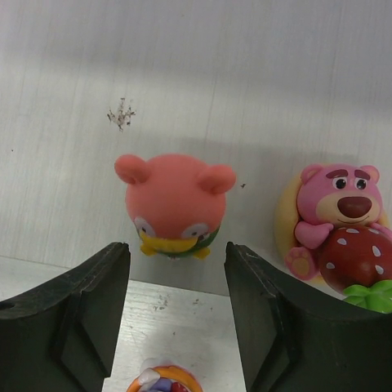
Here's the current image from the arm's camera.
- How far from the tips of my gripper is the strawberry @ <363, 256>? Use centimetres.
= 7.9
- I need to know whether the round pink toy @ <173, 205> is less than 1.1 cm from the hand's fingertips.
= no
